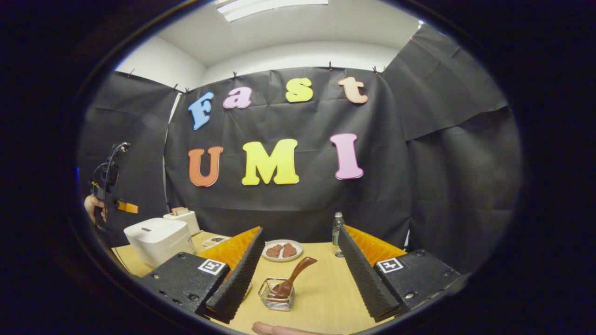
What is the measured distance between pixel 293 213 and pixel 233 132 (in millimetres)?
700

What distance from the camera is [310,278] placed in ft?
1.221

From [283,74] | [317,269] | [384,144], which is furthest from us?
[283,74]

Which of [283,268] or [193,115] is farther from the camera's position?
[193,115]

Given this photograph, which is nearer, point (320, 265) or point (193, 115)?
point (320, 265)

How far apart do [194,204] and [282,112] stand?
919mm

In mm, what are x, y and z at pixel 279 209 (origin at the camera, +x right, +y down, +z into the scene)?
(-112, 255, 816)

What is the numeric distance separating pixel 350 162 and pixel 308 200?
13.43 inches

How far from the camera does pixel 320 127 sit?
86.1 centimetres

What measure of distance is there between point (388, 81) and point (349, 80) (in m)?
0.316

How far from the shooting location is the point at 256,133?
889 mm

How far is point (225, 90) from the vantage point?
3.015 ft

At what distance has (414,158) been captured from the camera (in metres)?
0.693

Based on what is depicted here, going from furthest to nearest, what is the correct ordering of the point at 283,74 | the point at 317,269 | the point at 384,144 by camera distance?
the point at 283,74 > the point at 384,144 > the point at 317,269

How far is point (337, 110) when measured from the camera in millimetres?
854

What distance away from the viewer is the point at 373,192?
2.547ft

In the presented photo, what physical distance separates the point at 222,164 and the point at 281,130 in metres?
0.453

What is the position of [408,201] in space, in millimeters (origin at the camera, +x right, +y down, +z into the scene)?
(681, 227, 724)

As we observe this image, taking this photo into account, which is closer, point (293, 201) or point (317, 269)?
point (317, 269)

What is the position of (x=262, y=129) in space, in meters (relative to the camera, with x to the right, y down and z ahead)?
(-0.234, -0.289, 0.891)

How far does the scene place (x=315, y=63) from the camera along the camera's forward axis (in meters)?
0.987

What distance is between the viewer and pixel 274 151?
87.2cm

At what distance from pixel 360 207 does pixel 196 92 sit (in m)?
1.587
